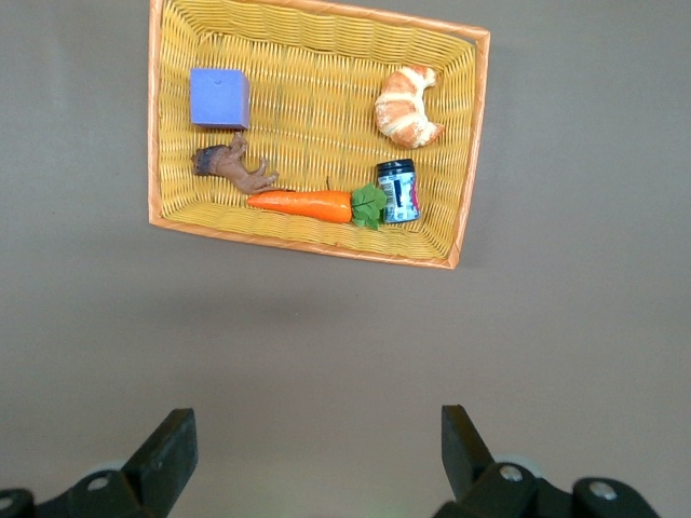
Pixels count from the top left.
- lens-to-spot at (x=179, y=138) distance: 20.8in
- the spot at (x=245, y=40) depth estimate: 21.1in
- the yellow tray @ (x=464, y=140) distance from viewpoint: 20.5in
